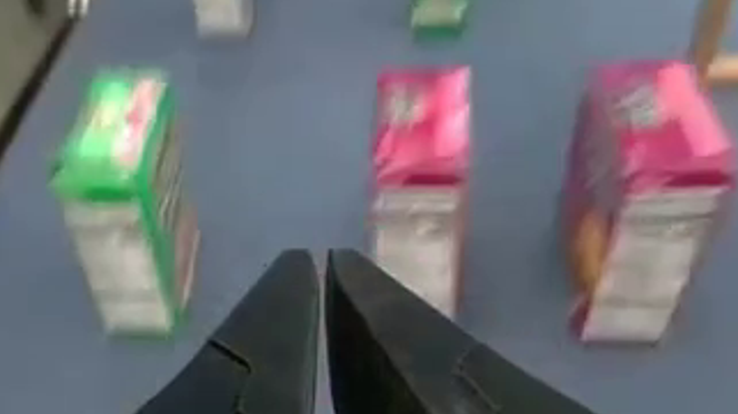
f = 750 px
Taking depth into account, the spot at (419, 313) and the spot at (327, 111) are 351 mm apart.
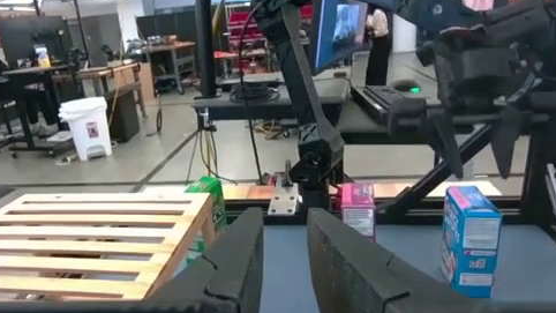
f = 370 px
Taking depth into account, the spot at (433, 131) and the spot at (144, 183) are 2985 mm apart.
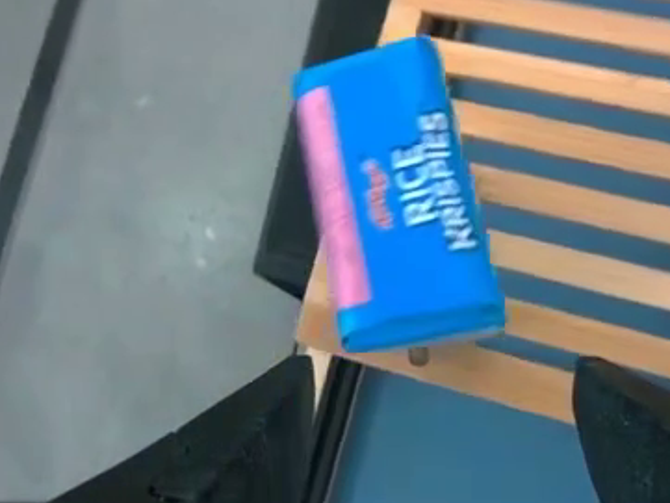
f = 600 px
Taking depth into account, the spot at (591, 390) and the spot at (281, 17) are 1310 mm apart.
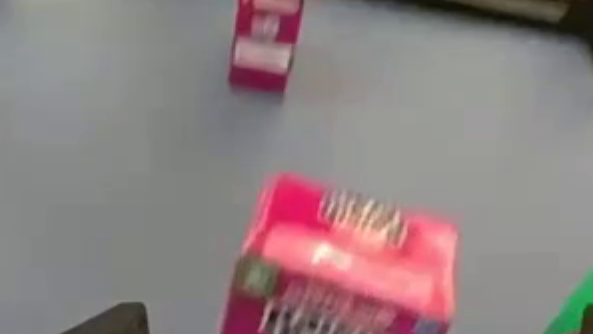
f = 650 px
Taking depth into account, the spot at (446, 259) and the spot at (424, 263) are 9 mm apart.
